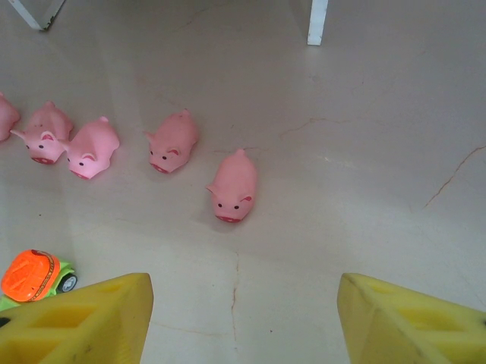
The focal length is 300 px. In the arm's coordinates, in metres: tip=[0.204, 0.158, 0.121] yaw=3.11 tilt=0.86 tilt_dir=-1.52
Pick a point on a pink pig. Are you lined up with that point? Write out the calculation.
Pink pig: pixel (234, 184)
Spot straight below the gripper: (260, 296)
Offset right in the picture ≈ -0.016 m
Offset up in the picture ≈ 0.070 m
Picture right, in the arm's axes = (cos(yaw), sin(yaw)) = (cos(3.11), sin(3.11)) = (-1.000, 0.032)
Picture up, in the arm's axes = (-sin(yaw), cos(yaw)) = (-0.032, -1.000)
Move = offset right · picture right + offset up · picture up = -0.016 · (-1.000, 0.032) + 0.070 · (-0.032, -1.000) = (0.014, -0.071) m
New position = tip + move = (0.204, 0.158) + (0.014, -0.071) = (0.218, 0.087) m
Length of the move = √(0.014² + (-0.071)²) = 0.072 m
Lined up (within 0.02 m)? 0.072 ≥ 0.02, so no
